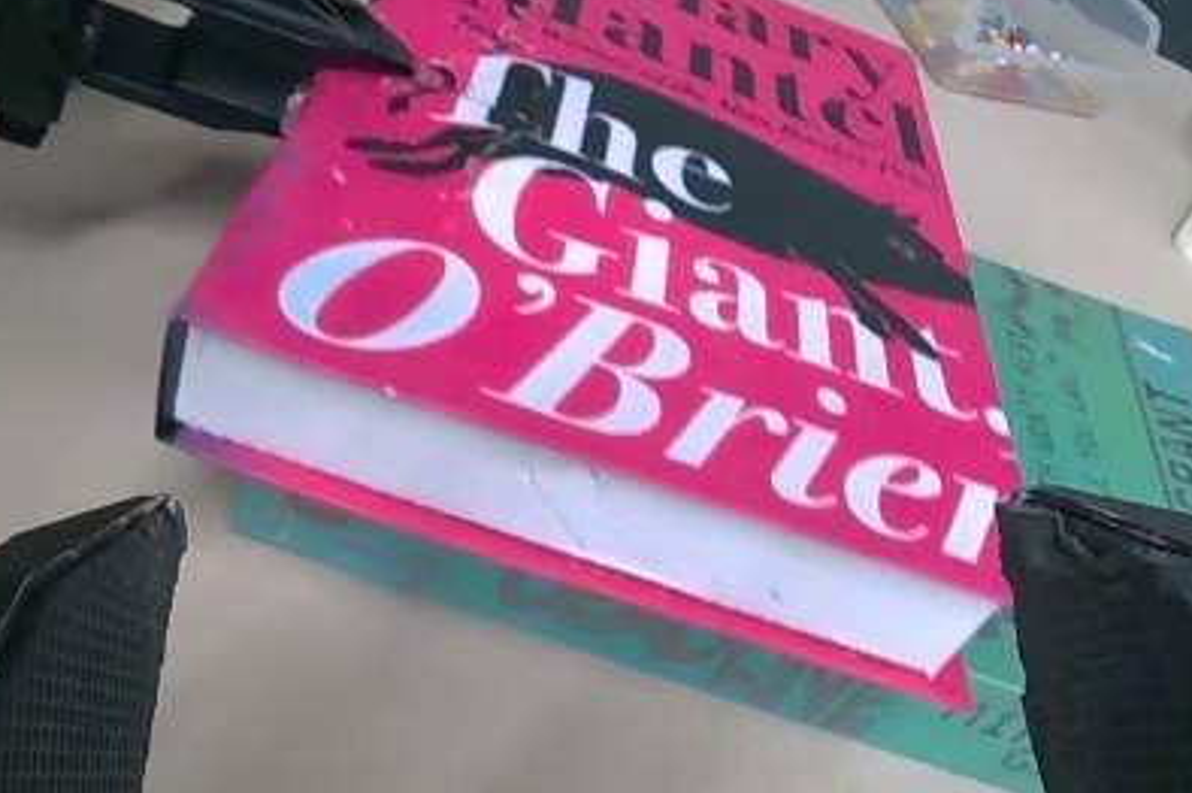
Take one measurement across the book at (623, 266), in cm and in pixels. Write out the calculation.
True size ≈ 16.7 cm
Endpoints: (278, 151), (996, 391)
Apparent size = √((996 - 278)² + (391 - 151)²) = 757 px
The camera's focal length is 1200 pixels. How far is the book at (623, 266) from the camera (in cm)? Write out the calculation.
Distance from the camera = focal length × true size / apparent size = 1200 × 16.7 / 757 = 26.5 cm
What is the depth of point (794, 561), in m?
0.22
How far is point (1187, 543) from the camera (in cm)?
7.9
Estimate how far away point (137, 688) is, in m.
0.09
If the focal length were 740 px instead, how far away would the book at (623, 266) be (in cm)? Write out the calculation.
Distance from the camera = focal length × true size / apparent size = 740 × 16.7 / 757 = 16.3 cm
